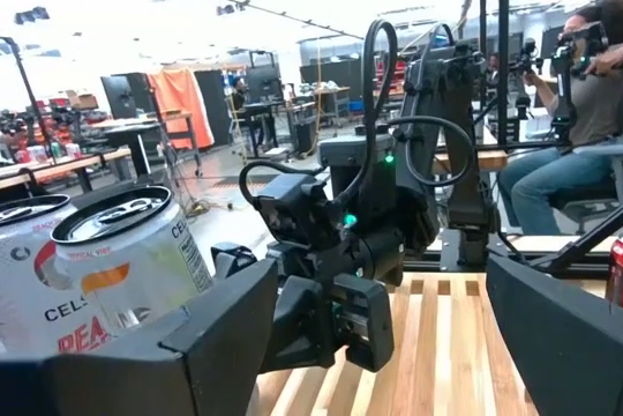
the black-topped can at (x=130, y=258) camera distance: 17.5 centimeters.
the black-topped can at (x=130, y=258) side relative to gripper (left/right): Left.
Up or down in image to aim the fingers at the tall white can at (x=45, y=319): Down.
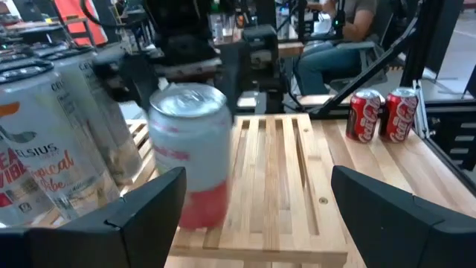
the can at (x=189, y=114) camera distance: 17.5 centimeters.
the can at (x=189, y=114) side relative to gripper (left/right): Left.
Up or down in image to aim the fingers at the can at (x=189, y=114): Up.
